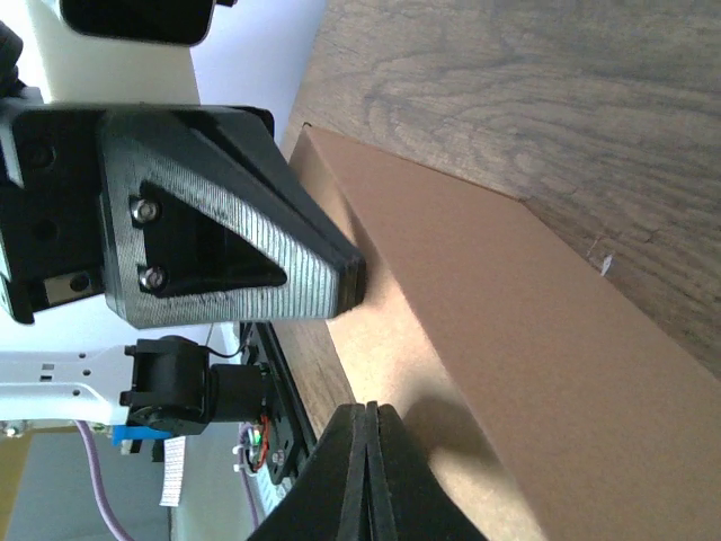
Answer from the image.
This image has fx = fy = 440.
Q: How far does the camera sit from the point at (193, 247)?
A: 5.4 inches
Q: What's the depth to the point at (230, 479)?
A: 22.9 inches
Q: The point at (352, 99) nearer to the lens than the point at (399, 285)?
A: No
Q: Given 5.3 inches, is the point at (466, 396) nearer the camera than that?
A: Yes
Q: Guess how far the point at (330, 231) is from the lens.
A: 4.5 inches
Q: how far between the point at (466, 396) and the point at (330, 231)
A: 2.1 inches
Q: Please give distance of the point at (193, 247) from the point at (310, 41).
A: 23.0 inches
